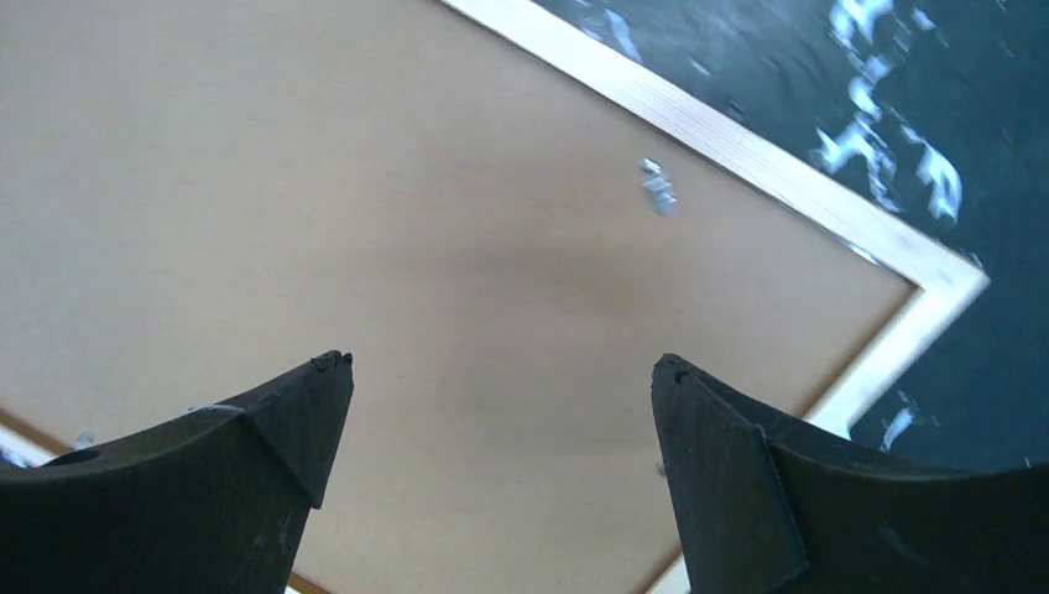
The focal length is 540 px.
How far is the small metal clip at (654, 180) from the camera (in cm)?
21.2
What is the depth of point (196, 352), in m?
0.270
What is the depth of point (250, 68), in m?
0.219
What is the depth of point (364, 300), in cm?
24.5
